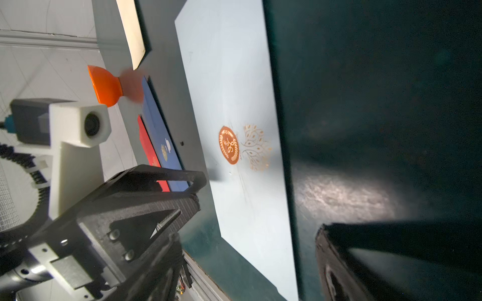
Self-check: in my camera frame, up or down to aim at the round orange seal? up
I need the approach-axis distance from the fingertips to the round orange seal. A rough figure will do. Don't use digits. seven centimetres
